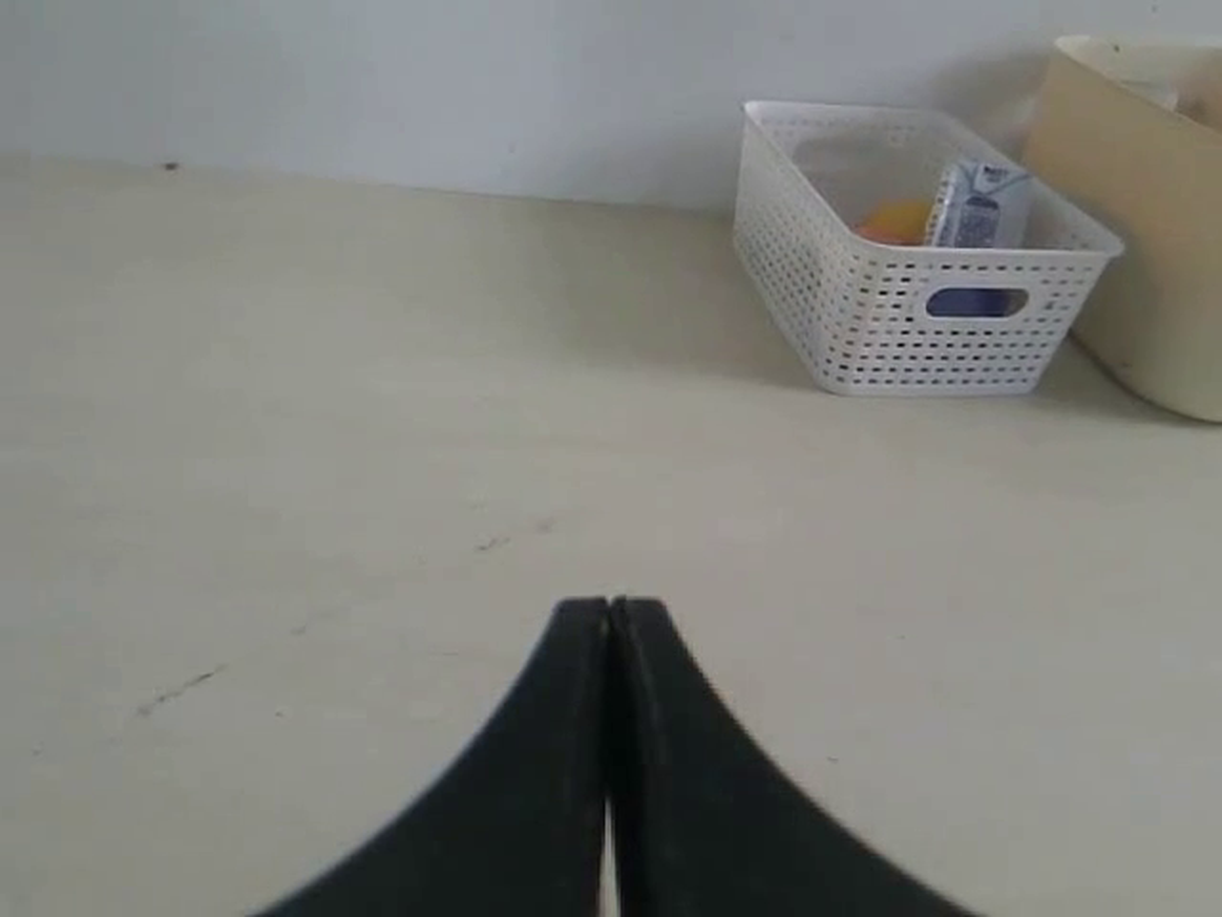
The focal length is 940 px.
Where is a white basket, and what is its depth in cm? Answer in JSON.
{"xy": [846, 297], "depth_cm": 46.1}
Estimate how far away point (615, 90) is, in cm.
62.4
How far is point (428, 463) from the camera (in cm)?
41.3
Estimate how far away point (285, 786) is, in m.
0.283
